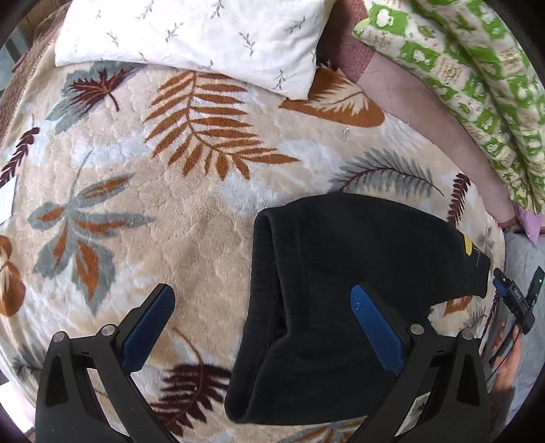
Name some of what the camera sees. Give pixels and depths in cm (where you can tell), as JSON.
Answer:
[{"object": "black pants", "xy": [341, 307], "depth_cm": 17.0}, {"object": "green quilt", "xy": [477, 85]}, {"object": "leaf-print blanket", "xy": [170, 222], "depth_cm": 16.5}]

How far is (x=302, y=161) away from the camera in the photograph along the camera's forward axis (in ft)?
0.664

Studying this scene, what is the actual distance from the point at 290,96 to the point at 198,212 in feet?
0.522

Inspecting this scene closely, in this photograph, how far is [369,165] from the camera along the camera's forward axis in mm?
222

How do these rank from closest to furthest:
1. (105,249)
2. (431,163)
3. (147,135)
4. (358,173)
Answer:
(105,249) → (147,135) → (358,173) → (431,163)

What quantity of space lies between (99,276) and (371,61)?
40.9cm

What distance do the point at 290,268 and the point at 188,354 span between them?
0.382 feet

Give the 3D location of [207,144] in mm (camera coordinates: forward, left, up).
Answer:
(184, 52, 75)

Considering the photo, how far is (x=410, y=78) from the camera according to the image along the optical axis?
0.621ft

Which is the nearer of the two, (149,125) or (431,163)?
(149,125)

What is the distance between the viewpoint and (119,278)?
0.472 feet

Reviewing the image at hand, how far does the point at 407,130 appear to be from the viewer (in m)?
0.260

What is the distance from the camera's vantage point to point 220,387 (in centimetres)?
14.6

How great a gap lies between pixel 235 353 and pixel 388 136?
0.328 meters

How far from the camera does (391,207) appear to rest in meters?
0.199

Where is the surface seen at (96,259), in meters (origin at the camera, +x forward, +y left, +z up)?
(0.142, 0.148, -0.032)

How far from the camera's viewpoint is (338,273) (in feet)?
0.578

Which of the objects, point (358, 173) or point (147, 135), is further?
point (358, 173)
